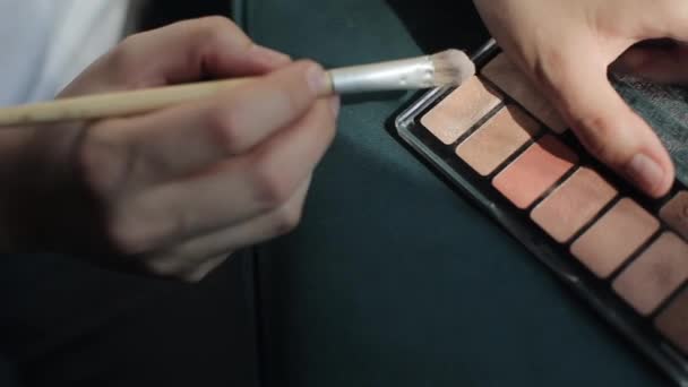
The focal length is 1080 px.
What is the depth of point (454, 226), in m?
0.35
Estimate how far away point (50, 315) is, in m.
0.40
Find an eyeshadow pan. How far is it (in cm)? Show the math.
Position in the image: (615, 238)
Opposite edges: (583, 263), (646, 212)
Span in pixels = sqrt((646 - 583)**2 + (263 - 212)**2) = 81 px
Physical span ~ 2.5 cm
Depth = focal length * physical span / span in pixels = 1080 * 2.5 / 81 = 33.3 cm
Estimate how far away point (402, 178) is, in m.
0.36
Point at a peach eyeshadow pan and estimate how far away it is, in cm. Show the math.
Position in the image: (574, 204)
Opposite edges: (542, 228), (605, 180)
Span in pixels = sqrt((605 - 542)**2 + (228 - 180)**2) = 79 px
Physical span ~ 2.5 cm
Depth = focal length * physical span / span in pixels = 1080 * 2.5 / 79 = 34.2 cm
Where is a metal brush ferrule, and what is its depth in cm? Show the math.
Position in the image: (384, 76)
Opposite edges: (332, 82), (433, 71)
Span in pixels = sqrt((433 - 332)**2 + (82 - 71)**2) = 102 px
Physical span ~ 2.8 cm
Depth = focal length * physical span / span in pixels = 1080 * 2.8 / 102 = 29.6 cm
